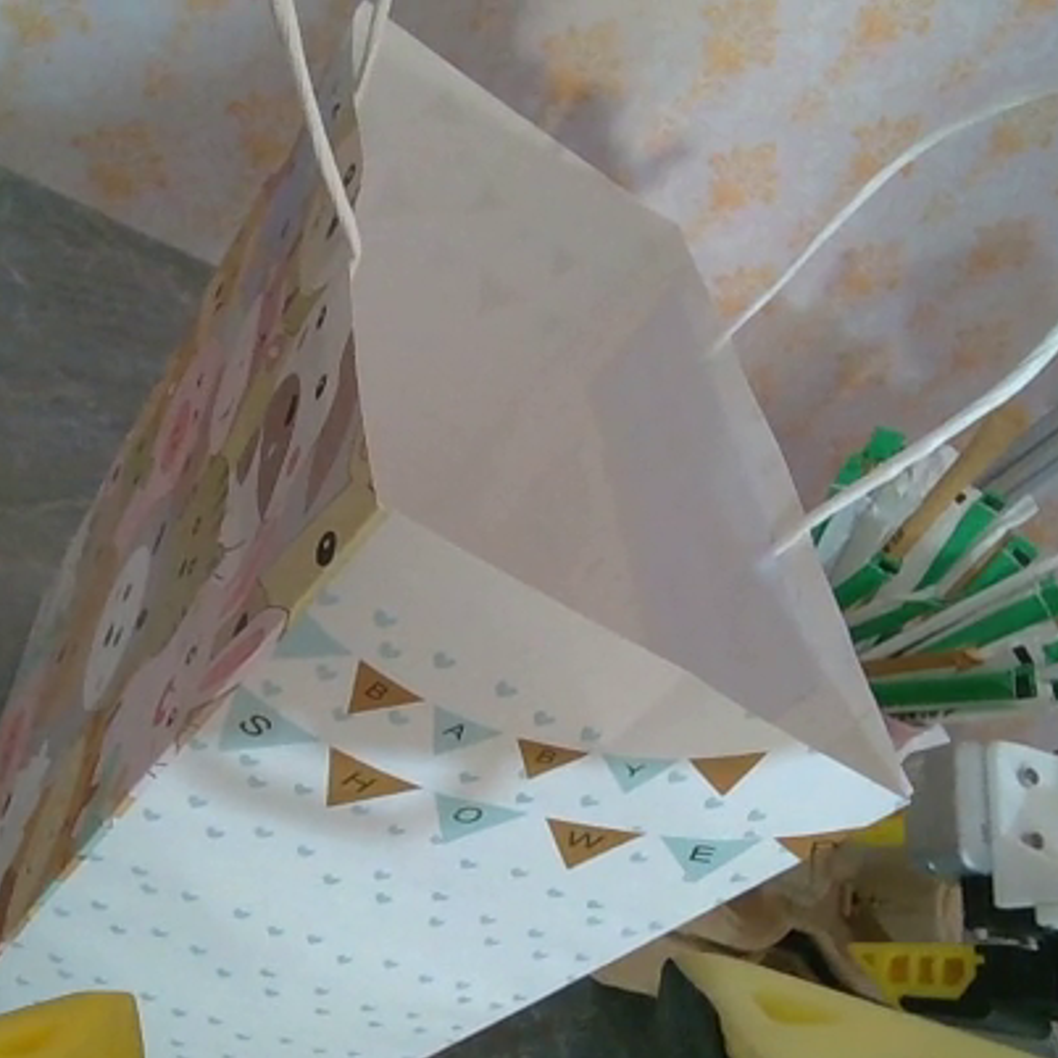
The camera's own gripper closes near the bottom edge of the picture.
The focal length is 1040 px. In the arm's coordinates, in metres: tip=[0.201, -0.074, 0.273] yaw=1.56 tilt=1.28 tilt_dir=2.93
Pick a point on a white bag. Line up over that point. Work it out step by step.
White bag: at (451, 864)
Going straight down, the gripper lands: below the picture
Offset right in the picture ≈ 0.053 m
Offset up in the picture ≈ 0.065 m
Picture right, in the arm's axes = (cos(yaw), sin(yaw)) = (cos(1.56), sin(1.56)) = (0.011, 1.000)
Picture up, in the arm's axes = (-sin(yaw), cos(yaw)) = (-1.000, 0.011)
Move = offset right · picture right + offset up · picture up = 0.053 · (0.011, 1.000) + 0.065 · (-1.000, 0.011) = (-0.064, 0.054) m
Goal = tip + move = (0.201, -0.074) + (-0.064, 0.054) = (0.137, -0.020) m
Distance to move = √((-0.064)² + 0.054²) = 0.084 m
Lined up before the move (within 0.02 m)? 0.084 ≥ 0.02, so no
